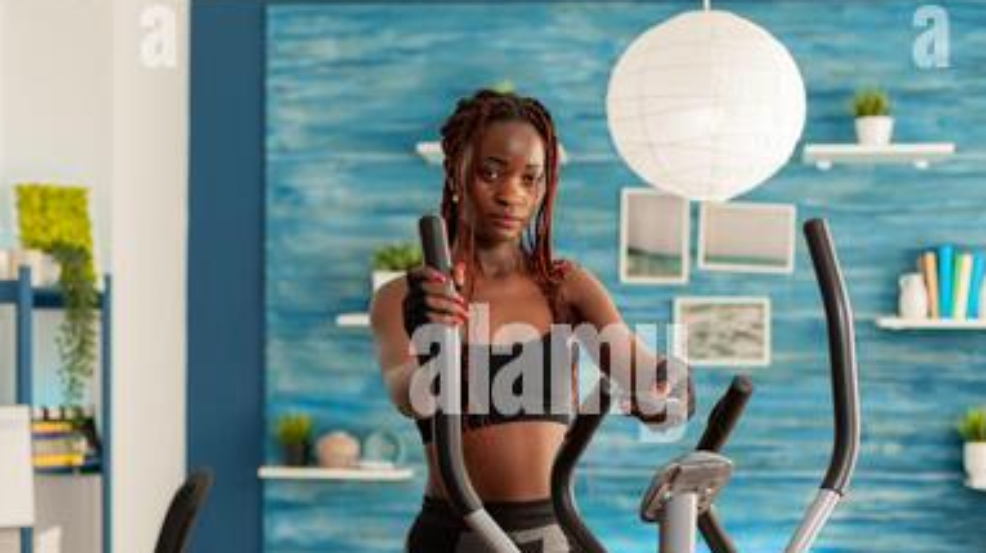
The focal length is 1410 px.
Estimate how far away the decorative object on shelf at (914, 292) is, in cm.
414.5
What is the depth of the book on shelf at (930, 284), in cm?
416.0
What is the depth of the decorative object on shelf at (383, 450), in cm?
435.5
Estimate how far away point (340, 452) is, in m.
4.28
